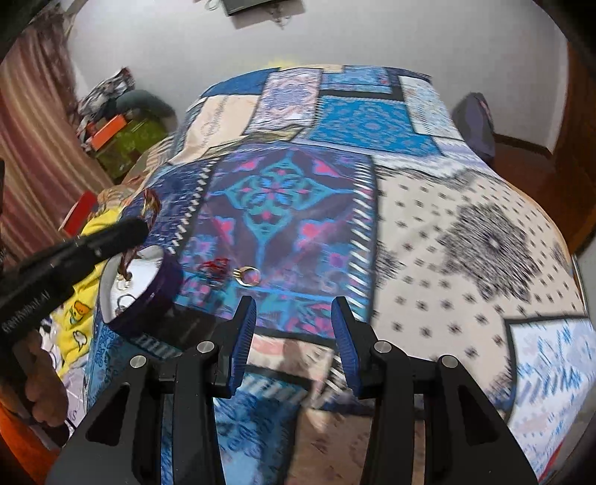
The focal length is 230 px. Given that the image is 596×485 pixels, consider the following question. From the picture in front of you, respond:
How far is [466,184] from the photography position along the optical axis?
18.6cm

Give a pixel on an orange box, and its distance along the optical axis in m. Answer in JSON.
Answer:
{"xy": [108, 131], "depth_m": 1.000}

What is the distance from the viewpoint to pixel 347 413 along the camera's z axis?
110mm

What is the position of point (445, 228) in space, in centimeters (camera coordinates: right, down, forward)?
(13.7, -1.6, 16.9)

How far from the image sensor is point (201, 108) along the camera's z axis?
0.545 meters

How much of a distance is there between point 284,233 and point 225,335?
0.450ft

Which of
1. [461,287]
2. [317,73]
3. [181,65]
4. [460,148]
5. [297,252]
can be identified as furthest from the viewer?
[181,65]

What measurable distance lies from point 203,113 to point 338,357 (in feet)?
2.163

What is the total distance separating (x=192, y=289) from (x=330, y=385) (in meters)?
0.153

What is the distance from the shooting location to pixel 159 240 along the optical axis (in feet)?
0.833

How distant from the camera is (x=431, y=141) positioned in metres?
0.360

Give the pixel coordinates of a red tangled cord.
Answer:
(214, 268)

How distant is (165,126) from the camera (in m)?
1.462

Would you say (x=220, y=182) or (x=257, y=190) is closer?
(x=257, y=190)

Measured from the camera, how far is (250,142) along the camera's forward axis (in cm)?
34.5

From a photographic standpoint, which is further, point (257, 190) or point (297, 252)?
point (257, 190)

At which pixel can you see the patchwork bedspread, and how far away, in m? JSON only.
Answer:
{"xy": [410, 231], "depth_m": 0.180}

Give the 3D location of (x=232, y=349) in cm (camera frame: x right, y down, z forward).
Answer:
(-2.2, 3.8, 7.8)

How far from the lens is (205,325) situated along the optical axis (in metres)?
0.183

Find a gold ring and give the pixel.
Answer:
[249,276]

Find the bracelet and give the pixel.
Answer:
(151,203)

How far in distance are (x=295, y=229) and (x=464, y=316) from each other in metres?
0.157
